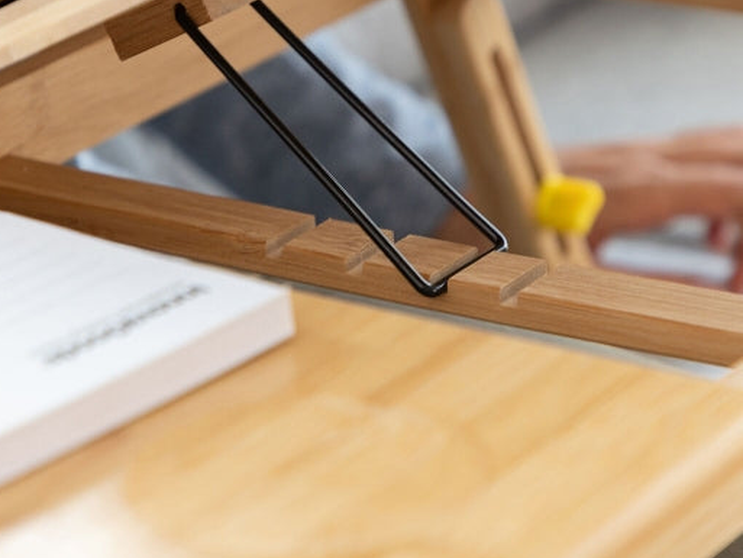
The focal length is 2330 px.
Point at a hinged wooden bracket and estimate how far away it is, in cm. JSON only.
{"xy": [478, 80], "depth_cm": 91.8}
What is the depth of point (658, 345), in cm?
59.1
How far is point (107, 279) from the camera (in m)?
0.58
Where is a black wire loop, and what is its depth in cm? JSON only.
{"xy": [326, 174], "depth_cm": 63.8}
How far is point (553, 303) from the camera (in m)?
0.60
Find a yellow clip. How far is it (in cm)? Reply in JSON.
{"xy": [568, 203], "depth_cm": 92.9}
